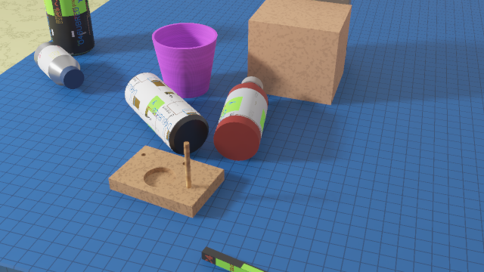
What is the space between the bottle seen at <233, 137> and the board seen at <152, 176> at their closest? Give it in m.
0.032
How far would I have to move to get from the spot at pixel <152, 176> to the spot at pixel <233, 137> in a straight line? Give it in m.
0.101
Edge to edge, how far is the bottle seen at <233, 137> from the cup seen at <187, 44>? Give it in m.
0.051
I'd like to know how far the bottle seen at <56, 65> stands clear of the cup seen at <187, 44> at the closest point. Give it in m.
0.107
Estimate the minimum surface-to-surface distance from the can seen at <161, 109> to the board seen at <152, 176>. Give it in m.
0.006
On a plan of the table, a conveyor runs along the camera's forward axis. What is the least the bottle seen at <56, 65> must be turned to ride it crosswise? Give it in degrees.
52
